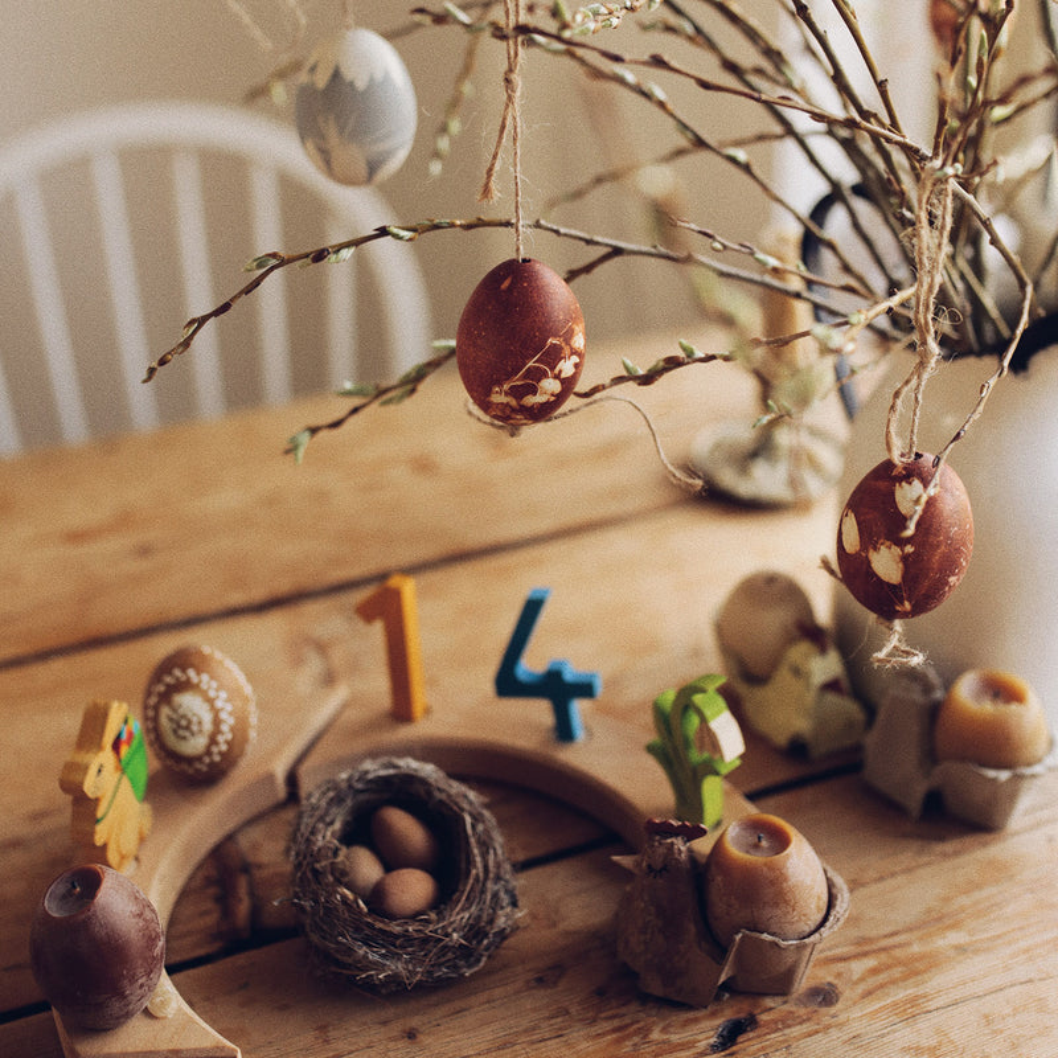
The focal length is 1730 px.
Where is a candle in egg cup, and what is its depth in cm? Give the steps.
Pixel: (763, 881)
Edges: (720, 836), (812, 931)
Size in pixels = √((812 − 720)² + (931 − 836)²) = 132 px
Real size ≈ 4.5 cm
Distance = focal length × real size / size in pixels = 1730 × 4.5 / 132 = 59.0 cm
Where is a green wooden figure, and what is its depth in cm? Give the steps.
Pixel: (696, 746)
Edges: (692, 681), (702, 823)
Size in pixels = √((702 − 692)² + (823 − 681)²) = 142 px
Real size ≈ 5.2 cm
Distance = focal length × real size / size in pixels = 1730 × 5.2 / 142 = 63.4 cm
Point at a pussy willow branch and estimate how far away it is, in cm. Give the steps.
Pixel: (476, 222)
Edges: (185, 323), (820, 281)
Size in pixels = √((820 − 185)² + (323 − 281)²) = 636 px
Real size ≈ 20.3 cm
Distance = focal length × real size / size in pixels = 1730 × 20.3 / 636 = 55.2 cm
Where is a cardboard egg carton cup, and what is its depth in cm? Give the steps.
Pixel: (692, 943)
Edges: (618, 911), (811, 956)
Size in pixels = √((811 − 618)² + (956 − 911)²) = 198 px
Real size ≈ 6.9 cm
Distance = focal length × real size / size in pixels = 1730 × 6.9 / 198 = 60.3 cm
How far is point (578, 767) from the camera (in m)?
0.70
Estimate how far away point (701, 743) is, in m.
0.64
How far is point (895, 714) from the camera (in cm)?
68.8
